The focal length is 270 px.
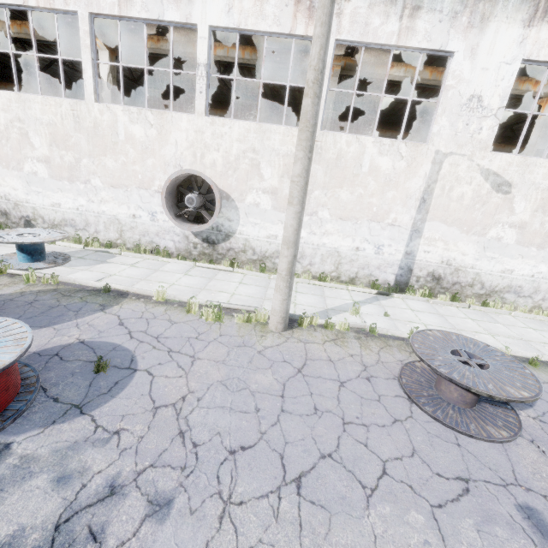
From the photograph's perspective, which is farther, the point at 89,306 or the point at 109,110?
the point at 109,110

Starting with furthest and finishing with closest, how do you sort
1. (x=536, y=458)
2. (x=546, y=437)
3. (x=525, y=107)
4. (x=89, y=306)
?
(x=525, y=107) > (x=89, y=306) > (x=546, y=437) > (x=536, y=458)

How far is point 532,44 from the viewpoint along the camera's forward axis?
823 cm

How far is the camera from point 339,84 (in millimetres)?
16109

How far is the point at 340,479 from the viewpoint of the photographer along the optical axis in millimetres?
3605

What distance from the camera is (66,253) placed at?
10336 mm

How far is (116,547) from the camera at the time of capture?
269 cm

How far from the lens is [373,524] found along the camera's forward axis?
3.16 m

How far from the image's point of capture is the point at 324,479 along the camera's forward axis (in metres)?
3.57

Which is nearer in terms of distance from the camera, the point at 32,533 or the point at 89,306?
the point at 32,533

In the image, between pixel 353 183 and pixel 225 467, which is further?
pixel 353 183

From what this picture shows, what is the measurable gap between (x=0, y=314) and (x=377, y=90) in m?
22.1

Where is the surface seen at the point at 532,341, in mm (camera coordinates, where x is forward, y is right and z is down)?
(8297, 7817, 2035)

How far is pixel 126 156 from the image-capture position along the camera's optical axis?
409 inches

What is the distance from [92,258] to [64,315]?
4.51m

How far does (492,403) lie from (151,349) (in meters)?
6.82

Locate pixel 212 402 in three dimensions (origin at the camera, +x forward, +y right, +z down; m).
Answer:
(4.52, -1.01, 2.13)

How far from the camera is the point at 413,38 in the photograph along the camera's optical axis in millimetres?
8461

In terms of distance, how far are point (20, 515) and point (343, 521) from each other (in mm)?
3447

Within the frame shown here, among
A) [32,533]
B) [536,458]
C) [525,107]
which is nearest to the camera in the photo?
[32,533]

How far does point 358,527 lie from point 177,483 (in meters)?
2.16

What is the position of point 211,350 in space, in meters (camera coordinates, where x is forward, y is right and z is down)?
(5.84, -1.32, 1.63)

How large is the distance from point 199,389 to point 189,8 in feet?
37.2
